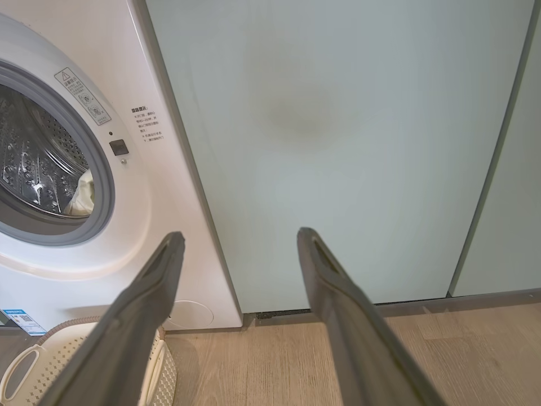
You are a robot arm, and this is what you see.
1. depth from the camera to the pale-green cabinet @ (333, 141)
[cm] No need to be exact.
around 38cm
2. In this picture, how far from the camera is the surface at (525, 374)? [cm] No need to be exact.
around 53cm
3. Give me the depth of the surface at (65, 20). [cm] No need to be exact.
around 28cm
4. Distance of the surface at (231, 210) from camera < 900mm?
yes
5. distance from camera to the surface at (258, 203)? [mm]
around 435mm
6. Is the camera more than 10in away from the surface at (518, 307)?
yes
